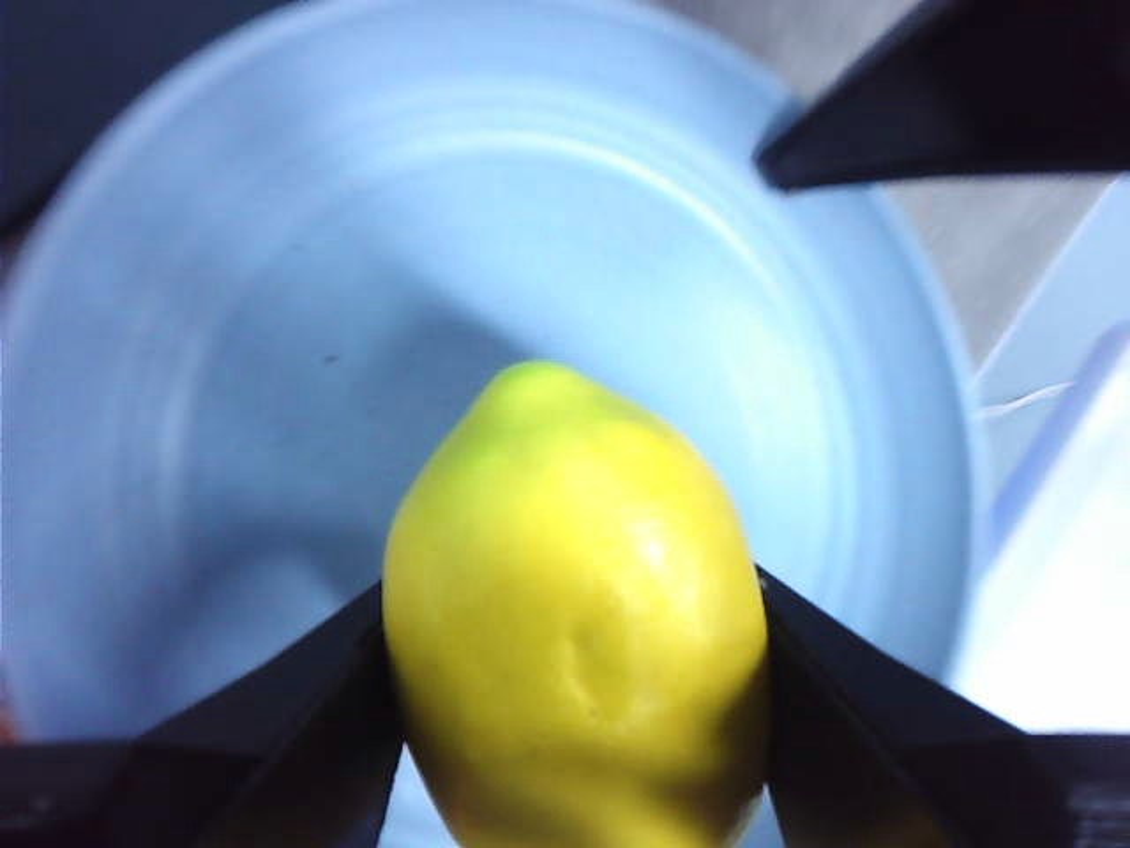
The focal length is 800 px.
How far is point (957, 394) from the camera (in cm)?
21.7
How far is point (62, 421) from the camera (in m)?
0.156
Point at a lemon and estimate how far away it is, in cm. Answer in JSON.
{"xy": [574, 619], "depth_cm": 9.5}
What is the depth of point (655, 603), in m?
0.095
